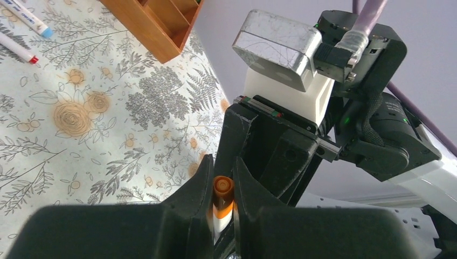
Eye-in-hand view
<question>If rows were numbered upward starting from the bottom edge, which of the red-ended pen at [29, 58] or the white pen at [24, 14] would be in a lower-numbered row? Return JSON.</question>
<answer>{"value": "the red-ended pen"}</answer>
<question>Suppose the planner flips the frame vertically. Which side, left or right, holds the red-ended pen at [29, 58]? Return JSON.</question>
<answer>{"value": "left"}</answer>
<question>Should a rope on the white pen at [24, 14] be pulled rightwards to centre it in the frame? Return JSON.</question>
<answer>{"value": "yes"}</answer>
